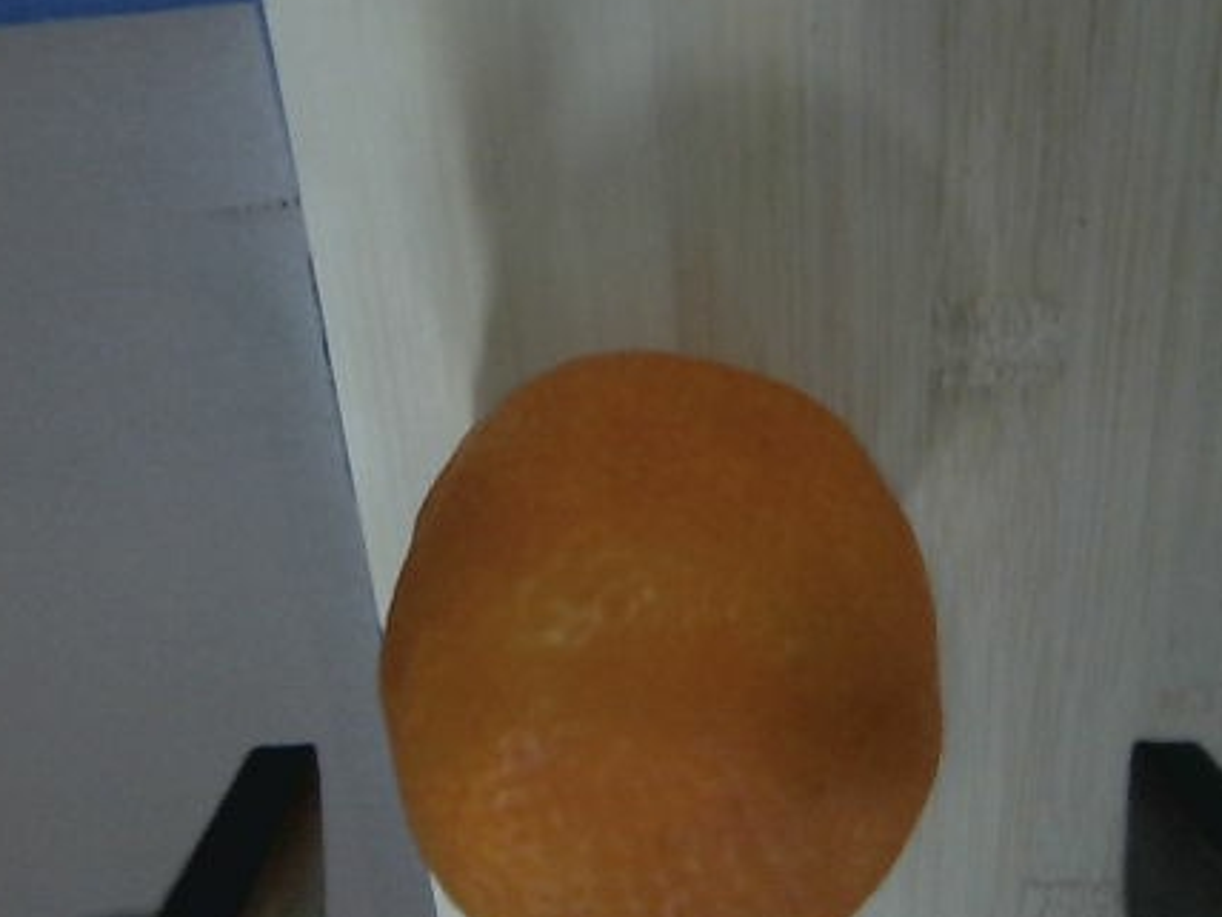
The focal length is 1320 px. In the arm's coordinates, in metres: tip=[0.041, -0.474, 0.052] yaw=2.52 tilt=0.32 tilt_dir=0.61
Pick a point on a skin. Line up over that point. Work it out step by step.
Skin: pixel (718, 912)
Going straight down, the gripper lands at: (712, 777)
Gap right in the image ≈ 0.001 m
Gap up in the image ≈ -0.005 m
Image right, in the arm's axes = (cos(yaw), sin(yaw)) = (cos(2.52), sin(2.52)) = (-0.813, 0.582)
Image up, in the arm's axes = (-sin(yaw), cos(yaw)) = (-0.582, -0.813)
Move = gap right × image right + gap up × image up = 0.001 × (-0.813, 0.582) + (-0.005) × (-0.582, -0.813) = (0.002, 0.005) m
Goal = tip + move = (0.041, -0.474) + (0.002, 0.005) = (0.043, -0.469) m
Distance to move = √(0.002² + 0.005²) = 0.005 m
Lined up to begin with (within 0.02 m)? 0.005 < 0.02, so yes
